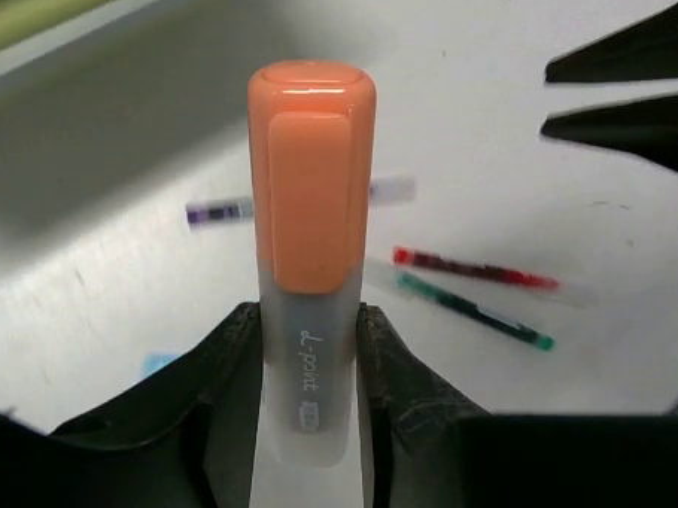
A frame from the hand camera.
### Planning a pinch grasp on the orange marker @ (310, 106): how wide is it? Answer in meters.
That'd be about 0.021 m.

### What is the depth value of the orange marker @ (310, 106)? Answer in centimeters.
Looks like 9.7 cm.

